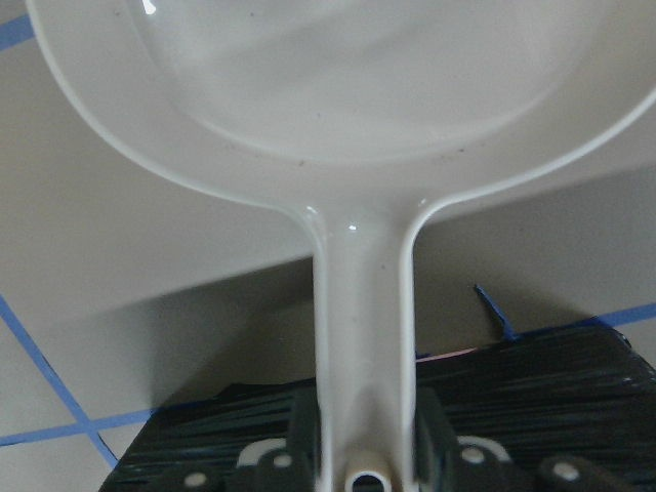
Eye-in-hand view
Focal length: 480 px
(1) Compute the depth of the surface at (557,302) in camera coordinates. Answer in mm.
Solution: 261 mm
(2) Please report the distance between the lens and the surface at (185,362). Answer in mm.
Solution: 303 mm
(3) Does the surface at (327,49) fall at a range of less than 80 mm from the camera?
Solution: no
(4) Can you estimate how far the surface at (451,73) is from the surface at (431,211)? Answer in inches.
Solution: 3.0 in
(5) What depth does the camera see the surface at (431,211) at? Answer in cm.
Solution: 14.3 cm
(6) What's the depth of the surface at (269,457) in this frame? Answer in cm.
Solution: 11.3 cm
